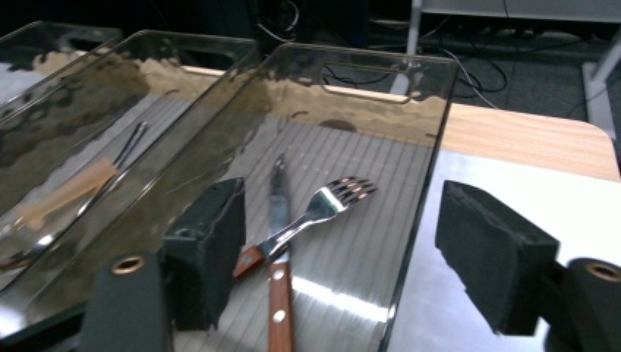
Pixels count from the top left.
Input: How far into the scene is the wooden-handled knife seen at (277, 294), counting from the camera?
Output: 20.1 cm
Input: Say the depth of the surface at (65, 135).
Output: 30.3 cm
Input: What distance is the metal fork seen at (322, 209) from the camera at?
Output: 23.8 cm
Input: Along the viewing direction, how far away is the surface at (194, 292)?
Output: 6.9 cm
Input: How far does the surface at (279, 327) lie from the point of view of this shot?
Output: 18.8 cm
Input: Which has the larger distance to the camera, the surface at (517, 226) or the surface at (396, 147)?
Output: the surface at (396, 147)
